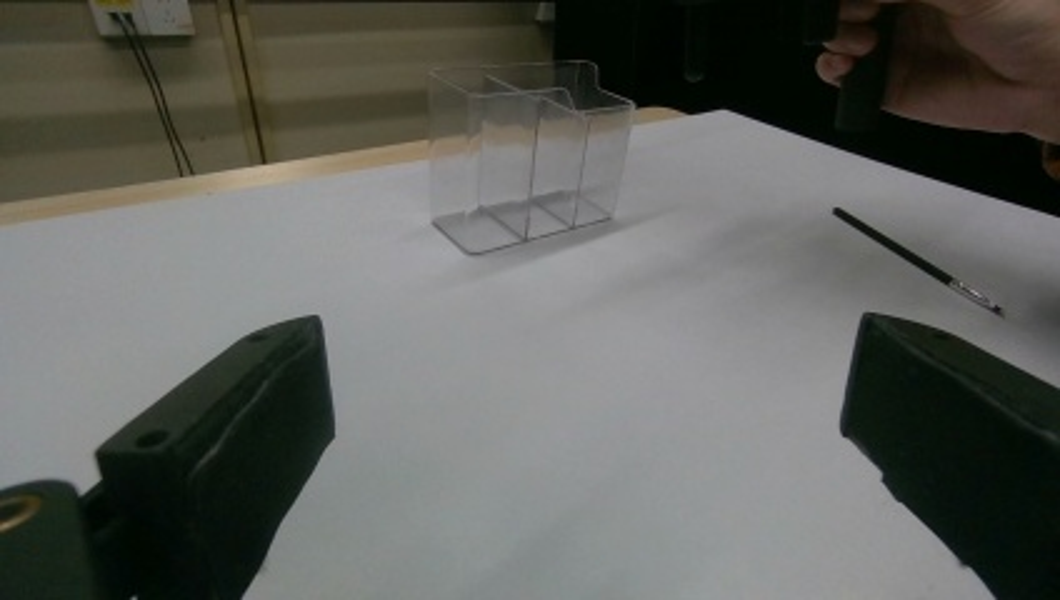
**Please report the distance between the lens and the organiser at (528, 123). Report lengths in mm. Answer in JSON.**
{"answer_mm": 315}

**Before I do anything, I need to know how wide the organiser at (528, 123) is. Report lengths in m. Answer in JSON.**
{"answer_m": 0.132}

